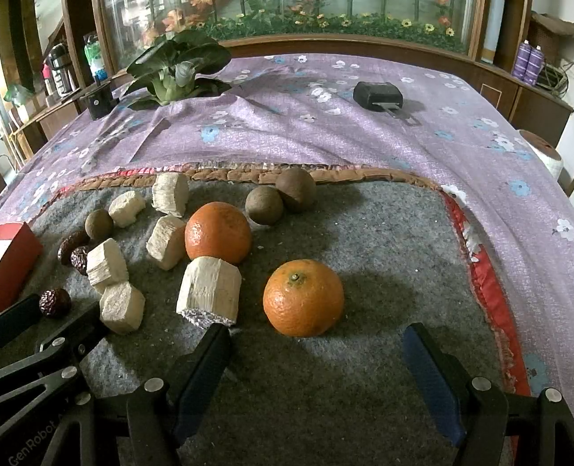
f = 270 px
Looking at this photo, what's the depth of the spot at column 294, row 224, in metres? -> Roughly 0.160 metres from the viewpoint.
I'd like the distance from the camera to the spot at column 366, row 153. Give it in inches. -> Looks like 8.2 inches.
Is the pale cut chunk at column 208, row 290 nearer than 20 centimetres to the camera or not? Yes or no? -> Yes
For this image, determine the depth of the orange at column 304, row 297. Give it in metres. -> I'd say 0.100 metres.
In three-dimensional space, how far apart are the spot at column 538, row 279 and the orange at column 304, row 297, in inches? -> They're about 6.1 inches apart.
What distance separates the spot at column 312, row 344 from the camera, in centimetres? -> About 11.2 centimetres.
